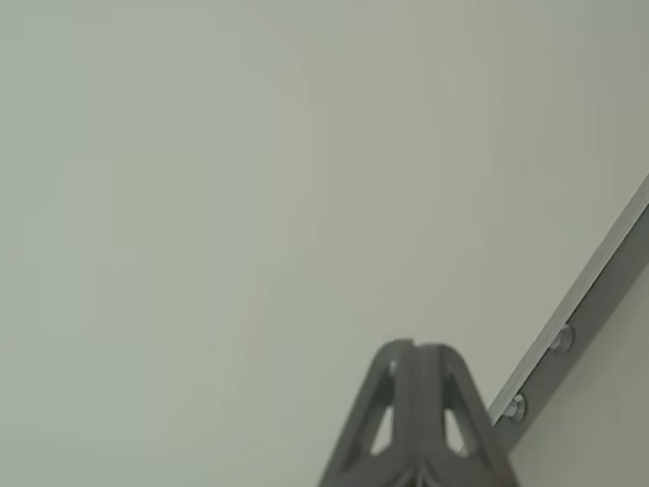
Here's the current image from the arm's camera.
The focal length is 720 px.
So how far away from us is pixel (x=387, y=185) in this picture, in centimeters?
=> ~68 cm
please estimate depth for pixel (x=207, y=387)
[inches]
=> ~31 in
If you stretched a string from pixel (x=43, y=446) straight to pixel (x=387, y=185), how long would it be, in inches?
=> ~19 in
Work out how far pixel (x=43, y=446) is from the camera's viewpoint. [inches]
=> ~31 in
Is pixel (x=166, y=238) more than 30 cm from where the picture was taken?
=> yes
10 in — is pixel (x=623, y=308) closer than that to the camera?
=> no
